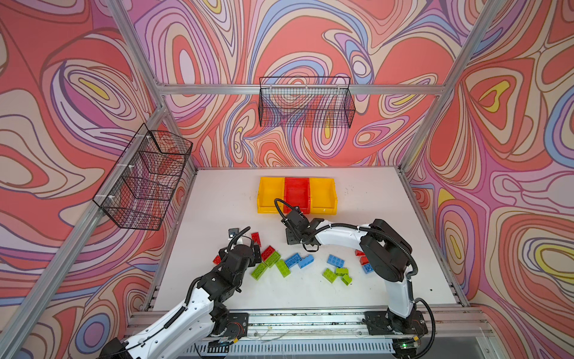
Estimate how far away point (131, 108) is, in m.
0.80
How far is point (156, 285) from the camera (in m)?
0.85
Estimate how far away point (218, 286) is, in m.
0.58
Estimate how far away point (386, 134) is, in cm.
113.9
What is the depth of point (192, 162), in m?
1.23
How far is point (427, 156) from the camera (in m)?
1.08
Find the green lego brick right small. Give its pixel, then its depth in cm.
(343, 271), 85.1 cm
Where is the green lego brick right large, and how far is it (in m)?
(331, 276), 0.840 m
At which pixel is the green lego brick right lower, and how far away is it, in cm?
(347, 280), 82.5 cm
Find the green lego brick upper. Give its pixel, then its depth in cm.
(273, 258), 88.3 cm
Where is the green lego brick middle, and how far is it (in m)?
(284, 270), 0.859 m
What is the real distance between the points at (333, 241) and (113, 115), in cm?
80.4
